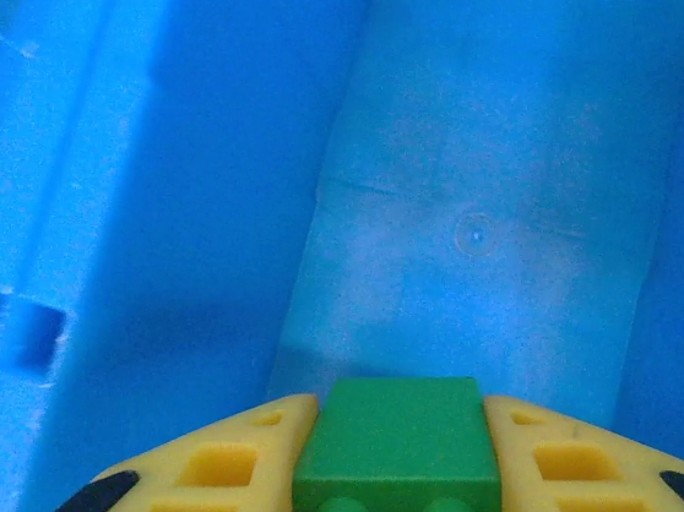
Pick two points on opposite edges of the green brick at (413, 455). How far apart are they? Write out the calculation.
Actual span: about 2.9 cm
Edge pixels: (302, 455), (494, 455)
Apparent span = 494 - 302 = 192 px
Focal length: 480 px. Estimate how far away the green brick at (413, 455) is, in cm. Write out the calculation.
Distance from the camera = focal length * actual span / apparent span = 480 * 2.9 / 192 = 7.2 cm
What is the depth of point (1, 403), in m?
0.075
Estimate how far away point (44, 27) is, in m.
0.081
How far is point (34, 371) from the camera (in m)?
0.075
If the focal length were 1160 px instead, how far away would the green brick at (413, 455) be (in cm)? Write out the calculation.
Distance from the camera = focal length * actual span / apparent span = 1160 * 2.9 / 192 = 17.5 cm
